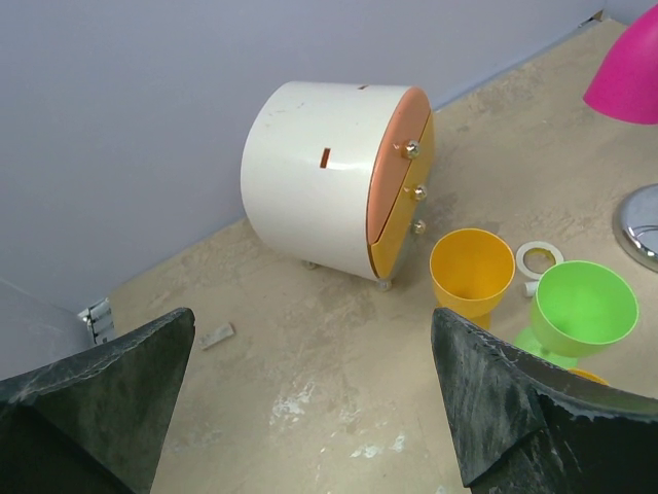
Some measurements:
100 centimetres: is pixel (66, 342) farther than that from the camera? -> nope
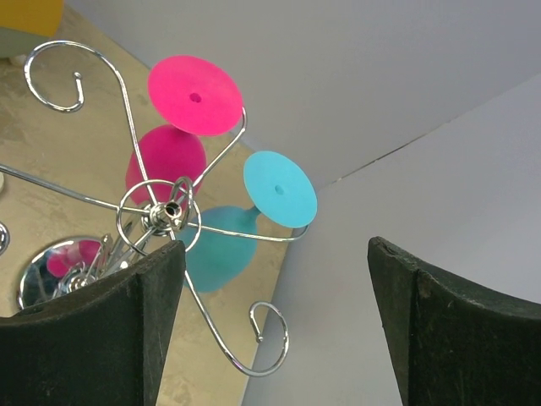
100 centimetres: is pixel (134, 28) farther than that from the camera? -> nope
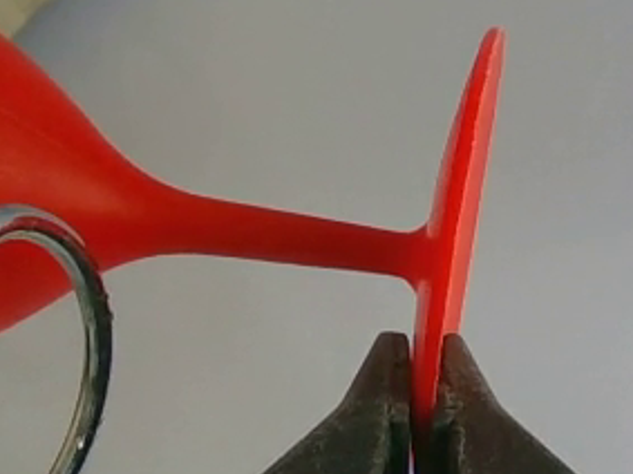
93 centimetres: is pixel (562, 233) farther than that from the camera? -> nope
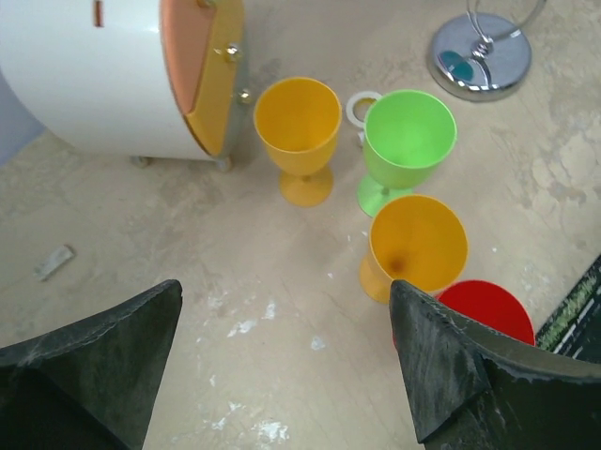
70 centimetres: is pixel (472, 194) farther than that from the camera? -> nope
